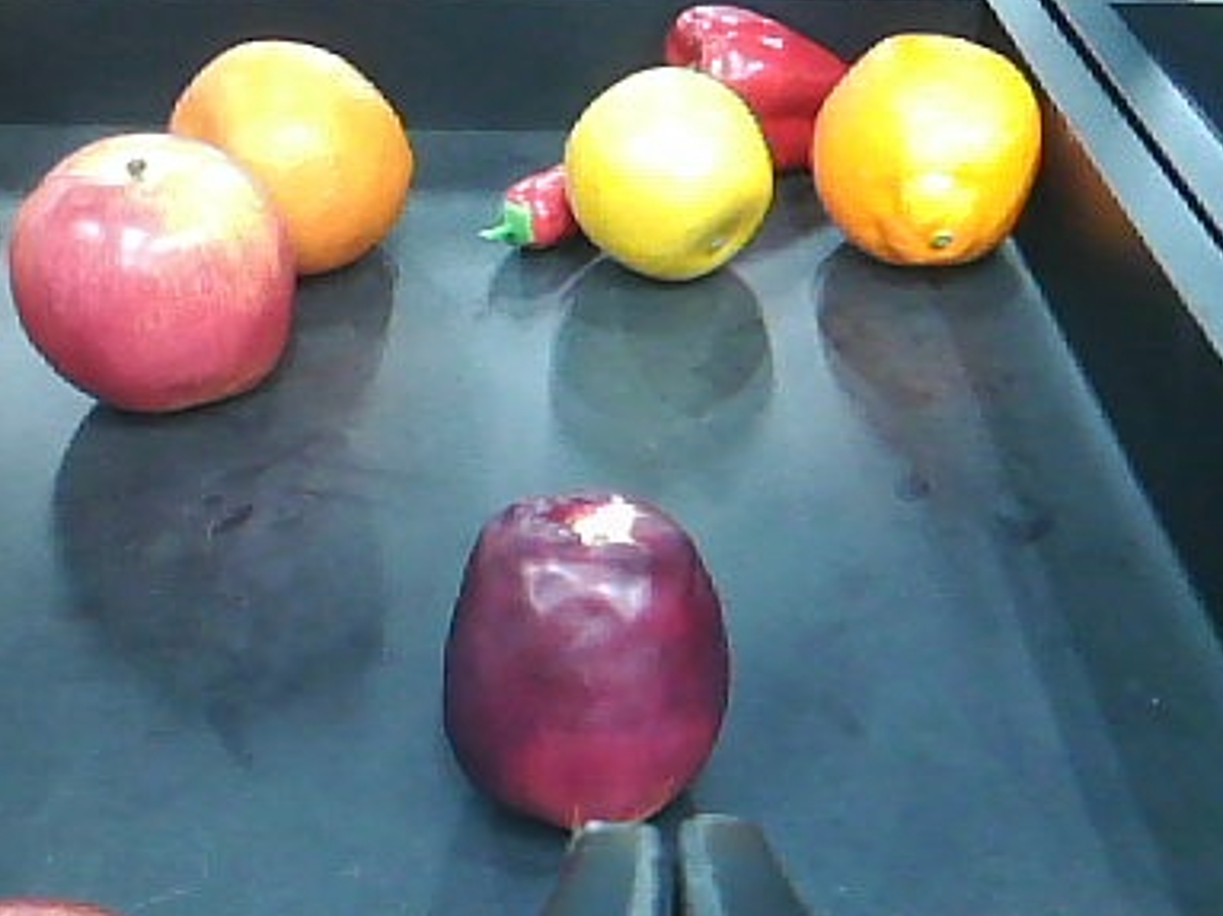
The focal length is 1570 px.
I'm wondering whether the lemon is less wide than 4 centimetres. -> No
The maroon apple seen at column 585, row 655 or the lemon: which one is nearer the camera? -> The maroon apple
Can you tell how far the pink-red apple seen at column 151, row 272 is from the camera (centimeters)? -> 52.9 centimetres
